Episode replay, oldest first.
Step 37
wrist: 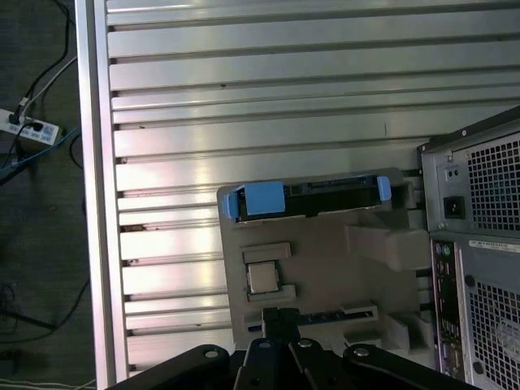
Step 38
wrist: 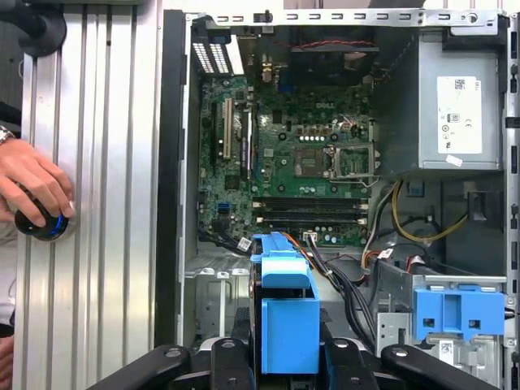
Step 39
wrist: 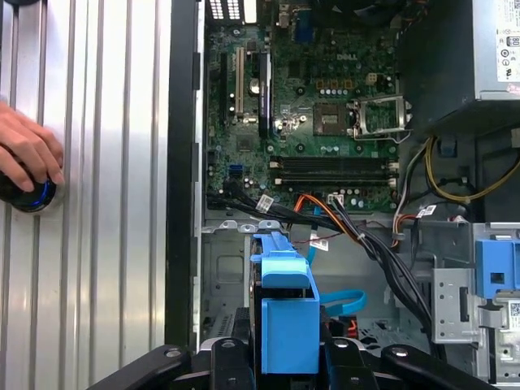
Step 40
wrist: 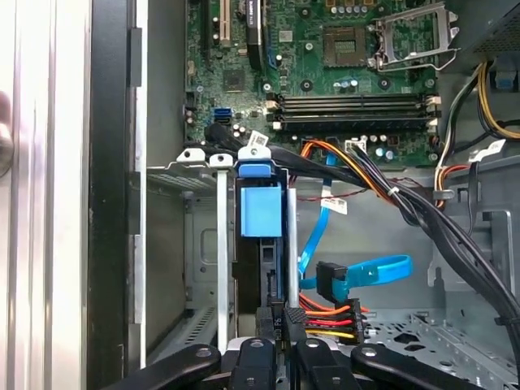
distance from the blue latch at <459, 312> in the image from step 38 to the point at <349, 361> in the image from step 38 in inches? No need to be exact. 10
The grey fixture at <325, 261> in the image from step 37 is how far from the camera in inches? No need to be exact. 15
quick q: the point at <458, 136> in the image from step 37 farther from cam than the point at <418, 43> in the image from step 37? no
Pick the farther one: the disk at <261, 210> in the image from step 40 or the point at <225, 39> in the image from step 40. point at <225, 39> in the image from step 40
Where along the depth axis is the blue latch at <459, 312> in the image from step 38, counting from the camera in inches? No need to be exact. 12
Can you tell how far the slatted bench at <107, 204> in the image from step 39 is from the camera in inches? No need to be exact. 17
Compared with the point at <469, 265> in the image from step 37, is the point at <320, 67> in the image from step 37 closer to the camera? no
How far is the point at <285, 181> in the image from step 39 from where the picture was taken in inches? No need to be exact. 16
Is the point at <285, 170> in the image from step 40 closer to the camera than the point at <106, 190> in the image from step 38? yes
